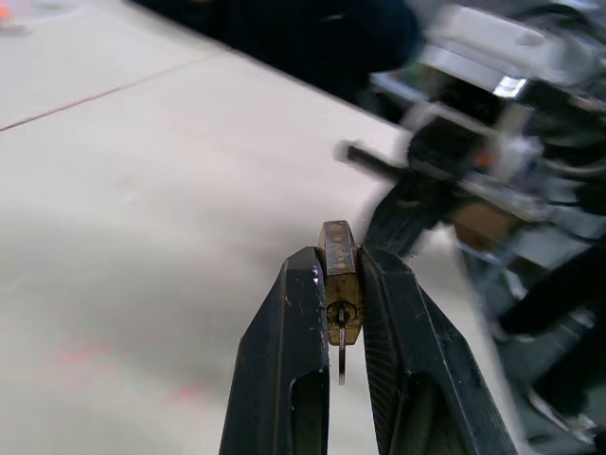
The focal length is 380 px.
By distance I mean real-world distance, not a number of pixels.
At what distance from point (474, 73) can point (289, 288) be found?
0.415 ft

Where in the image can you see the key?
(341, 354)

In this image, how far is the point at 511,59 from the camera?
0.469 ft

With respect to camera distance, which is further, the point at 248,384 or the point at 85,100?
the point at 85,100

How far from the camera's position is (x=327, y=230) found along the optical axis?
105mm

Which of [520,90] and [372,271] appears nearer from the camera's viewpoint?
[372,271]

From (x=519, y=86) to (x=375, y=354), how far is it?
12.9cm

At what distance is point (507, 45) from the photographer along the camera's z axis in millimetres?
143

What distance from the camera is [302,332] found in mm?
63

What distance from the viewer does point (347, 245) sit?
9.7 cm

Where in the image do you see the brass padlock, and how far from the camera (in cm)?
(339,294), 9.0 cm

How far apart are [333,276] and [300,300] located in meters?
0.017

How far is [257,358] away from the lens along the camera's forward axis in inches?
2.40

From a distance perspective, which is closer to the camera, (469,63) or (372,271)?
(372,271)

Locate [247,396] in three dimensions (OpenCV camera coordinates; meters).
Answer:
(-0.009, 0.025, 0.057)

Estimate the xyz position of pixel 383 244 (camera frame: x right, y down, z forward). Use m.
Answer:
(0.040, 0.007, 0.187)

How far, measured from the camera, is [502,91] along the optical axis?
146mm

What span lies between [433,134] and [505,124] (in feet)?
0.101

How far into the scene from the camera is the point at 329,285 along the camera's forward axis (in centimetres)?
8.8
